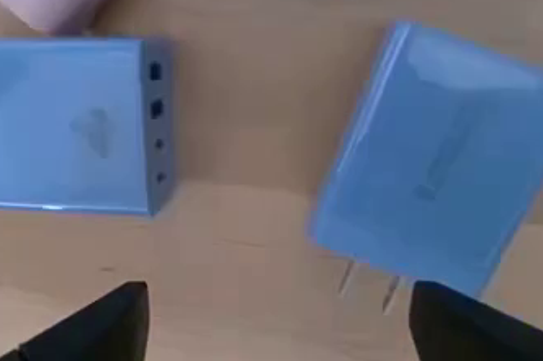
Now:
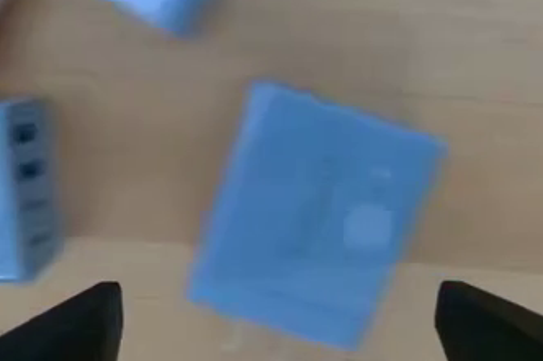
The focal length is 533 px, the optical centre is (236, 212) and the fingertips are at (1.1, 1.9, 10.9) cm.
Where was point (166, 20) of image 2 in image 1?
out of view
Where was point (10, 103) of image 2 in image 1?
[145, 41]
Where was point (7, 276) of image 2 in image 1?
[137, 209]
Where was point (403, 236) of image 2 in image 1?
[539, 184]
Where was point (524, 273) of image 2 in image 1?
out of view
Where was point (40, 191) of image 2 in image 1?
[163, 132]
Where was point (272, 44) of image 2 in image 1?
out of view
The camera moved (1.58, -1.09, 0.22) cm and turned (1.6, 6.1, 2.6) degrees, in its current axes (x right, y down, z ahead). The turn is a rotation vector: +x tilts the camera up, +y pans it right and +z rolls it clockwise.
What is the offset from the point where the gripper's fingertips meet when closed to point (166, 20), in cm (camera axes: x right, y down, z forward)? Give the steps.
Same point in image 1: out of view, so can't triangulate
Depth ≈ 11.2 cm
Right of the camera = (x − centre x) × depth / focal length = (166 − 236) × 11.2 / 533 = -1.5 cm
Down from the camera = (y − centre y) × depth / focal length = (20 − 212) × 11.2 / 533 = -4.0 cm
Offset = (right, down, depth) − fingertips = (-1.5, -4.0, 11.2) − (1.1, 1.9, 10.9) = (-2.6, -5.9, 0.3) cm
Between the fingers? no
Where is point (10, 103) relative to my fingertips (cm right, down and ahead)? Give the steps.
Same point in image 1: (145, 41)
Lens distortion: small
Without the rotation = (145, 41) rotated by (-1.6, -6.1, -2.6) degrees = (79, 59)
Disparity in x = 79 − 10 = 69 px
Pixels from centre = 79 − 236 = -157 px
Depth = (focal length × move right − pixels from centre × move ahead) / disparity = (533 × 1.58 − (-157) × 0.22) / 69 = (842.14 − (-34.54)) / 69 = 876.68 / 69 = 12.7 cm
Right of the camera = (x − centre x) × depth / focal length = (10 − 236) × 12.7 / 533 = -5.4 cm
Down from the camera = (y − centre y) × depth / focal length = (103 − 212) × 12.7 / 533 = -2.6 cm
Offset = (right, down, depth) − fingertips = (-5.4, -2.6, 12.7) − (1.1, 1.9, 10.9) = (-6.5, -4.5, 1.8) cm
Between the fingers? no
